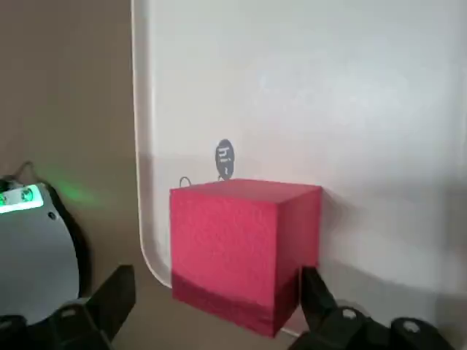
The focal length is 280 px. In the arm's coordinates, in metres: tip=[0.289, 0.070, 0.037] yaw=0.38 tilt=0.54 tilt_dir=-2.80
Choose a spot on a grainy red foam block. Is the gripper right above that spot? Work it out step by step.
Grainy red foam block: at (244, 235)
Where the gripper would land: (219, 270)
Gap right in the image ≈ 0.026 m
Gap up in the image ≈ 0.030 m
Image right, in the arm's axes = (cos(yaw), sin(yaw)) = (cos(0.38), sin(0.38)) = (0.929, 0.371)
Image up, in the arm's axes = (-sin(yaw), cos(yaw)) = (-0.371, 0.929)
Move = gap right · image right + gap up · image up = 0.026 · (0.929, 0.371) + 0.030 · (-0.371, 0.929) = (0.013, 0.038) m
Target = tip + move = (0.289, 0.070) + (0.013, 0.038) = (0.302, 0.108) m
Length of the move = √(0.013² + 0.038²) = 0.040 m
Lined up (within 0.02 m)? 0.040 ≥ 0.02, so no
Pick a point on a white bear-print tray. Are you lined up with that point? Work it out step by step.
White bear-print tray: at (339, 96)
Where the gripper would land: (219, 270)
Gap right in the image ≈ 0.052 m
Gap up in the image ≈ 0.095 m
Image right, in the arm's axes = (cos(yaw), sin(yaw)) = (cos(0.38), sin(0.38)) = (0.929, 0.371)
Image up, in the arm's axes = (-sin(yaw), cos(yaw)) = (-0.371, 0.929)
Move = gap right · image right + gap up · image up = 0.052 · (0.929, 0.371) + 0.095 · (-0.371, 0.929) = (0.013, 0.108) m
Target = tip + move = (0.289, 0.070) + (0.013, 0.108) = (0.302, 0.178) m
Length of the move = √(0.013² + 0.108²) = 0.109 m
Lined up (within 0.02 m)? 0.109 ≥ 0.02, so no
